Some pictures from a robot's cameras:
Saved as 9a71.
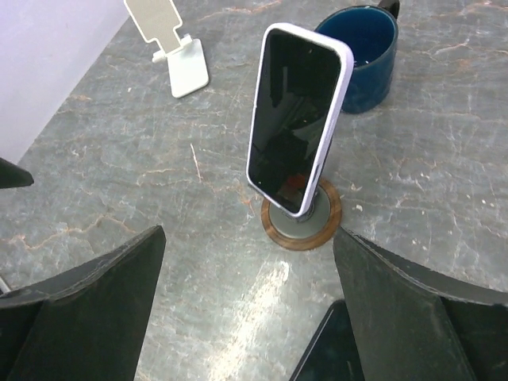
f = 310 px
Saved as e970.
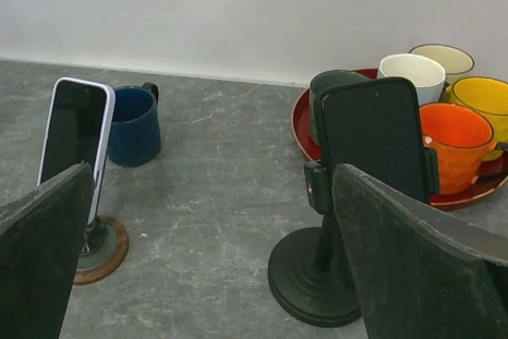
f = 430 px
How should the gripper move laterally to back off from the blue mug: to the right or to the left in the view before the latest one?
Left.
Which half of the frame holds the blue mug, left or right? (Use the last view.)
Left.
